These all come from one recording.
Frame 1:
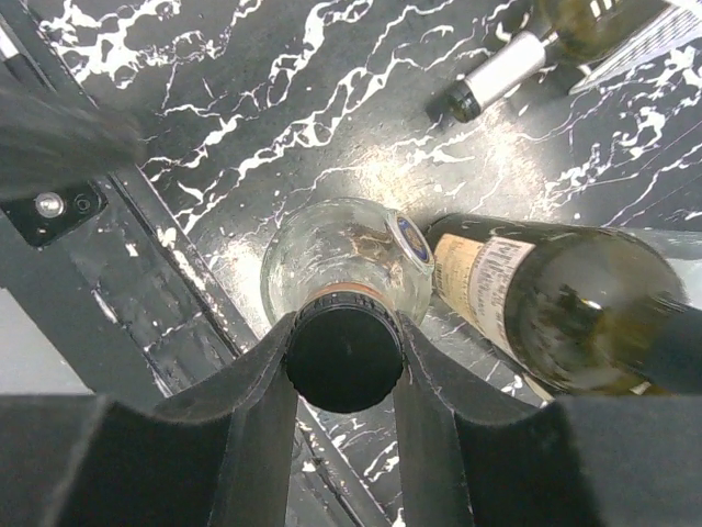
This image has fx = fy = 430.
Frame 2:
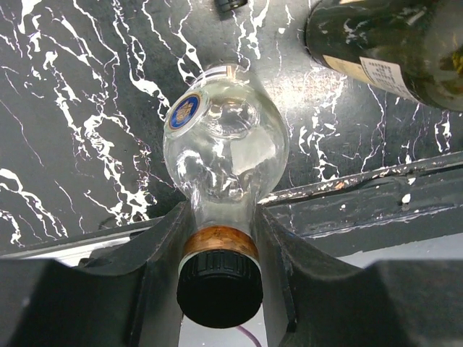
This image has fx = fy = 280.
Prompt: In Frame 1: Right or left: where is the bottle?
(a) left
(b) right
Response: (b) right

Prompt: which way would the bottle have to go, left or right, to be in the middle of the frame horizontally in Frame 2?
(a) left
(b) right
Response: (a) left

